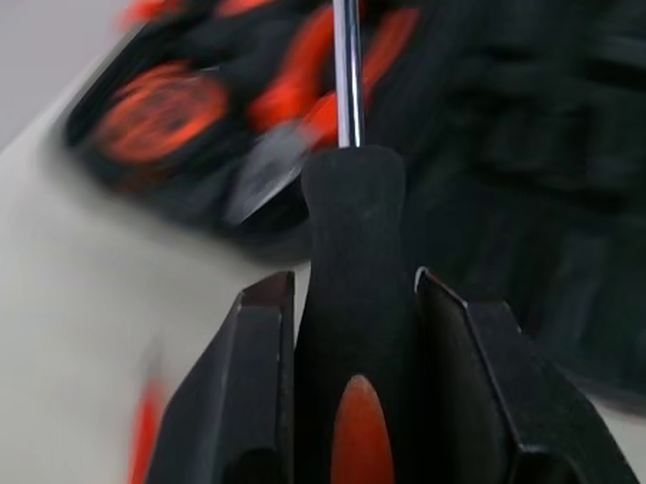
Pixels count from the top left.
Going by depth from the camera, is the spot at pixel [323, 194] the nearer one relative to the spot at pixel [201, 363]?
no

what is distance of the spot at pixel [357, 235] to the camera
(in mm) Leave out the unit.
90

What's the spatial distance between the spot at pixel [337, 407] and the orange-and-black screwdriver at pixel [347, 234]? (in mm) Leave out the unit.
29

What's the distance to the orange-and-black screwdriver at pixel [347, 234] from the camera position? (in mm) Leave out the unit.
91

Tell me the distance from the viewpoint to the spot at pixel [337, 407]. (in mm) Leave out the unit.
74

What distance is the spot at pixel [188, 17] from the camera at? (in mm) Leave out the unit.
307

